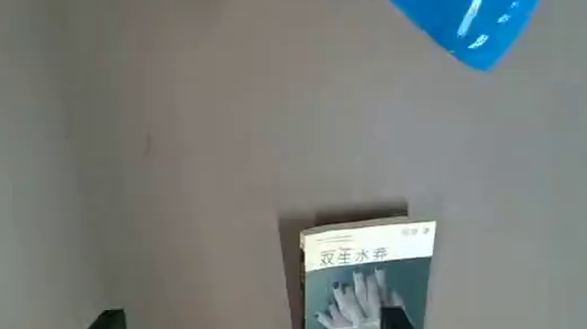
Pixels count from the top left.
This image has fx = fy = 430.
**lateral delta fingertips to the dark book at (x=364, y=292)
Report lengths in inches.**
Right: 4.4 inches

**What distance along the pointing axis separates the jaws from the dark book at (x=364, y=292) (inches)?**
Around 14.6 inches

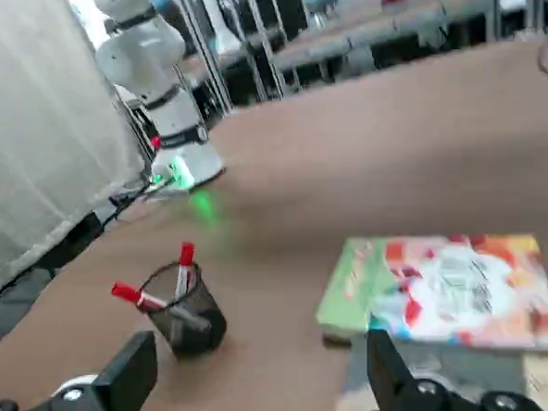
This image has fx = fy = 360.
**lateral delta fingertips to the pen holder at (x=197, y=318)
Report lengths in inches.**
Left: 4.0 inches

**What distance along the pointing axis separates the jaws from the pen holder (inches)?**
Around 11.2 inches

